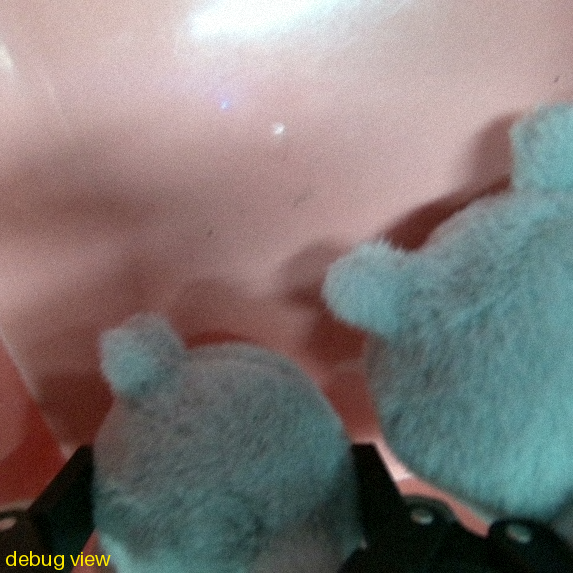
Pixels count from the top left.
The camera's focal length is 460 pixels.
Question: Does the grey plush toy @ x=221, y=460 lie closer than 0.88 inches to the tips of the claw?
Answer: No.

